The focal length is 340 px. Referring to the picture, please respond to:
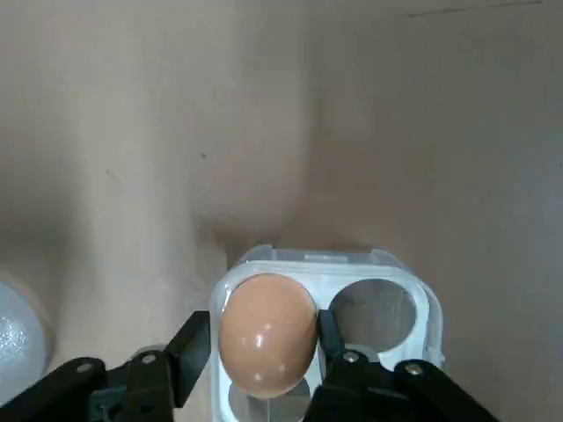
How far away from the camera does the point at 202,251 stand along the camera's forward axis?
0.185 meters

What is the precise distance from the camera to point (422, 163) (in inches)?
6.69

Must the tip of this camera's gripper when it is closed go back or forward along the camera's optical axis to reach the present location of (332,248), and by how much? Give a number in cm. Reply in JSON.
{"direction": "forward", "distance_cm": 2.5}

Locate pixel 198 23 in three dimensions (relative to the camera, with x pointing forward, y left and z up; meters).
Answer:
(0.161, 0.040, 0.092)

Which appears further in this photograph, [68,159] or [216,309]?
[68,159]

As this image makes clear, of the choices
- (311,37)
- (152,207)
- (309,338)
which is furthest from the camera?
(152,207)

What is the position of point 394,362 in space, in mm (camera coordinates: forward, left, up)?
(155, -51, -67)

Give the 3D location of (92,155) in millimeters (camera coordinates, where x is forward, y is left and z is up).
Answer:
(177, 99, 32)

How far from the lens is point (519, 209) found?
0.172m

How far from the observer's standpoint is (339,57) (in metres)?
0.162

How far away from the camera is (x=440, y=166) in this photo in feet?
0.557

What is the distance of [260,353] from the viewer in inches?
4.85

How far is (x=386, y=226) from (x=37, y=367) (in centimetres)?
21.3

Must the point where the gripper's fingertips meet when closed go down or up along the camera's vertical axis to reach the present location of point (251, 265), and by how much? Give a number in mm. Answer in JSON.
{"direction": "up", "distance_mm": 30}

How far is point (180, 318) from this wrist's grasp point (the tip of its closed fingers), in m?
0.063

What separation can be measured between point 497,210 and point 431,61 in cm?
8.1

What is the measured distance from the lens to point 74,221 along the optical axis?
0.607 ft

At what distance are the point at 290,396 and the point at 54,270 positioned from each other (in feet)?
0.484

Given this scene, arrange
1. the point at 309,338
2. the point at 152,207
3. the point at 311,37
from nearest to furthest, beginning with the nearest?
the point at 309,338 → the point at 311,37 → the point at 152,207

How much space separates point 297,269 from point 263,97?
0.086 m

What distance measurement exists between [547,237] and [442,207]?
0.058 m

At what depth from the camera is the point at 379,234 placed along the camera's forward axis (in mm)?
178

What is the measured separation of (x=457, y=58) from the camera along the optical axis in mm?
159

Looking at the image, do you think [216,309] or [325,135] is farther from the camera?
[325,135]

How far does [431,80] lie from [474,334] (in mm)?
138

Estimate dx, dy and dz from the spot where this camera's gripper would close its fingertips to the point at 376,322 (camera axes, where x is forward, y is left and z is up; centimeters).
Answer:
(1.6, -5.5, -0.3)

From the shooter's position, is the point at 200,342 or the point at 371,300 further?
the point at 371,300
